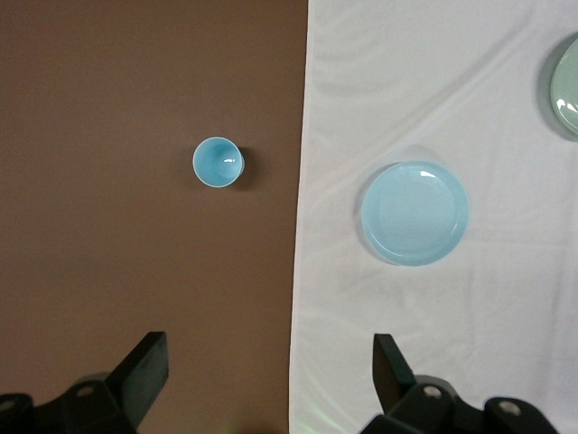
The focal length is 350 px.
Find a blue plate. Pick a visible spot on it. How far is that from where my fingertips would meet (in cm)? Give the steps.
Where the fingertips would meet: pixel (269, 353), depth ≈ 16.4 cm
Blue plate: pixel (416, 207), depth ≈ 61.2 cm
Forward = object depth − fingertip depth = 61.2 − 16.4 = 44.8 cm
Right of the fingertips ≈ 22.9 cm
Down from the fingertips ≈ -8.6 cm
Distance = √(forward² + right² + down²) = √(44.8² + 22.9² + (-8.6)²) = 51.0 cm
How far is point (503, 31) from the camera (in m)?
0.576
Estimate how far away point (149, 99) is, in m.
0.606
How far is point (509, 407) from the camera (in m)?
0.095
